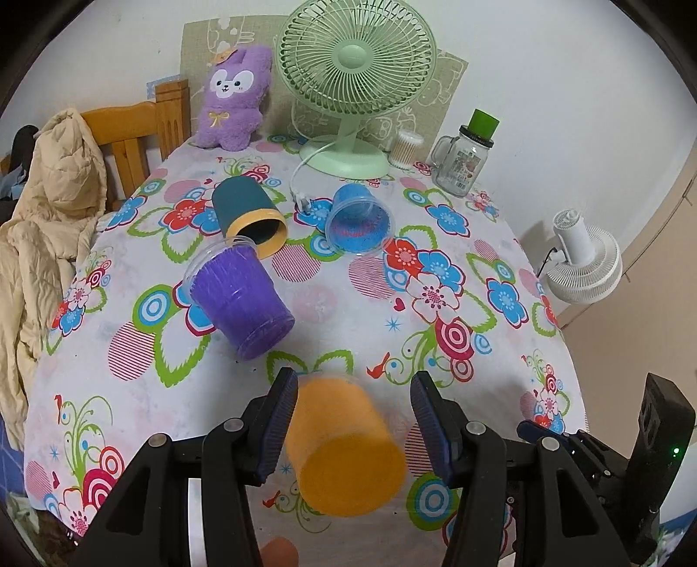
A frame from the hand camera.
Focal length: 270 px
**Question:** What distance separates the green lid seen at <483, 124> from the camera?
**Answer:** about 0.367 m

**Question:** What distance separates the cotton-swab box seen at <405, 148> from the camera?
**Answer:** about 0.467 m

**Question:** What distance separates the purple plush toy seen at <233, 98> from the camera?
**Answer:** about 0.338 m

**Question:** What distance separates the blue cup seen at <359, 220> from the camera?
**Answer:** about 0.348 m

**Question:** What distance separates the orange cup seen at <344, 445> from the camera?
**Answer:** about 0.102 m

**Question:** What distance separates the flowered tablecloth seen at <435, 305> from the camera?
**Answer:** about 0.301 m

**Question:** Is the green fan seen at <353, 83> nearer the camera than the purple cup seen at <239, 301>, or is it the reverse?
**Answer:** the purple cup

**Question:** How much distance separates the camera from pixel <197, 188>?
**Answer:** about 0.333 m

